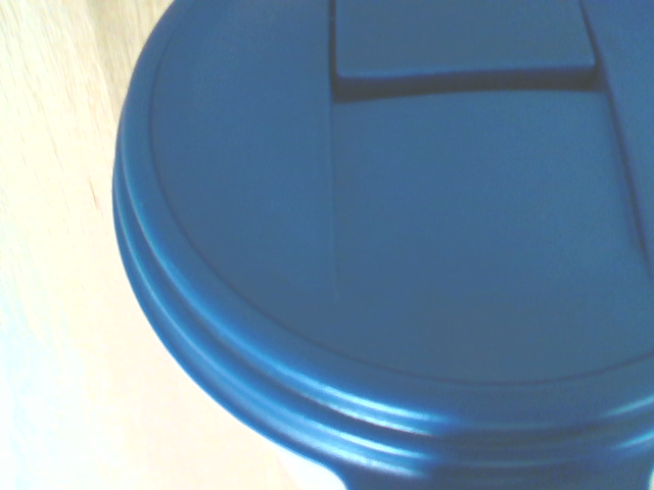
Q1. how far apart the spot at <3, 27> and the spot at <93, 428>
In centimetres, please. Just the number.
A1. 26.1

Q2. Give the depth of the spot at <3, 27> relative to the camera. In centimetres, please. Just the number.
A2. 27.6

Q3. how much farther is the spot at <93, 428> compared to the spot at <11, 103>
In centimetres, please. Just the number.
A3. 12.5

